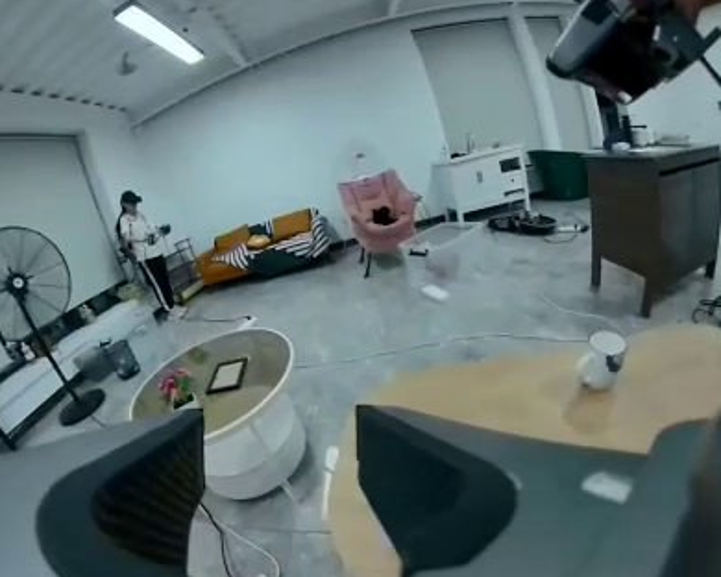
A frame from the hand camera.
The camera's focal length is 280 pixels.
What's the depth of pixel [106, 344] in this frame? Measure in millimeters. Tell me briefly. The depth of pixel [106, 344] is 1798 millimeters.
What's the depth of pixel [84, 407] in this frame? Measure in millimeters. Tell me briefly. The depth of pixel [84, 407] is 1293 millimeters.
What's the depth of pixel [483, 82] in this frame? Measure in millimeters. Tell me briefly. The depth of pixel [483, 82] is 3377 millimeters.
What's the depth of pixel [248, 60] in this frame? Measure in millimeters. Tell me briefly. The depth of pixel [248, 60] is 2686 millimeters.
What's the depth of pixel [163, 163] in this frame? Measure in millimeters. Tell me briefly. The depth of pixel [163, 163] is 3133 millimeters.
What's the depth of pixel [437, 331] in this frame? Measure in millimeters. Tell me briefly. The depth of pixel [437, 331] is 1595 millimeters.
